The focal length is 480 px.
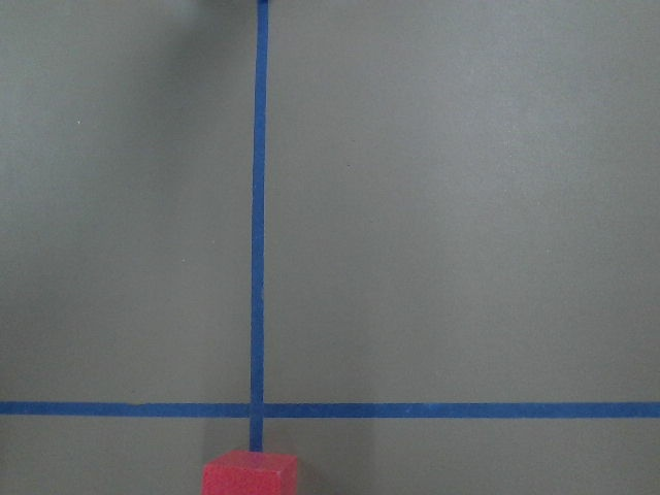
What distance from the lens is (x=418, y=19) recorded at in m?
0.397

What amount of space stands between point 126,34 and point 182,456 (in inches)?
14.65

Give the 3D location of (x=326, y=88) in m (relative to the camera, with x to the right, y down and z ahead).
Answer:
(-0.003, -0.131, 0.396)

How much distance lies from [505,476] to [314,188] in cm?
24.5

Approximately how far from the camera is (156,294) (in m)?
0.380

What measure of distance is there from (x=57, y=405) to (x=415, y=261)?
0.987ft

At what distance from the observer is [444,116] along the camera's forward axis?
374 millimetres

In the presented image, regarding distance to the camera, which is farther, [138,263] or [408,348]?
[138,263]

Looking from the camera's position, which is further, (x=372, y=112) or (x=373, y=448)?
(x=372, y=112)

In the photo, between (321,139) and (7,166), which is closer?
(321,139)

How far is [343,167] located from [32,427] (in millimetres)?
320

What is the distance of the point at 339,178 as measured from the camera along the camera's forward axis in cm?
37.7

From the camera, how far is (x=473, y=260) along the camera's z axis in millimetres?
347

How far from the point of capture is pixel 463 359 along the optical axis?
33.3 cm

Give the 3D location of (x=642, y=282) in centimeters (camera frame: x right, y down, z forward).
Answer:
(21.5, 2.5, 32.6)

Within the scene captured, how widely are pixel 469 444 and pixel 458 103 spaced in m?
0.253

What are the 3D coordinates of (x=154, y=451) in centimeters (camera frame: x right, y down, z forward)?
(-13.1, 15.3, 35.3)

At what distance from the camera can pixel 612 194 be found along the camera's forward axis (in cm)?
34.2

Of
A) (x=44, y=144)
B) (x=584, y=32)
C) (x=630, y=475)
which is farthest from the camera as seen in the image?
(x=44, y=144)

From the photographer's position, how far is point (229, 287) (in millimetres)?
372

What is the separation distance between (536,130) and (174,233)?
0.295 meters

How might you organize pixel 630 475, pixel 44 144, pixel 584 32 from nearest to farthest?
pixel 630 475
pixel 584 32
pixel 44 144

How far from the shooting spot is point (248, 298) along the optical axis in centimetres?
36.7
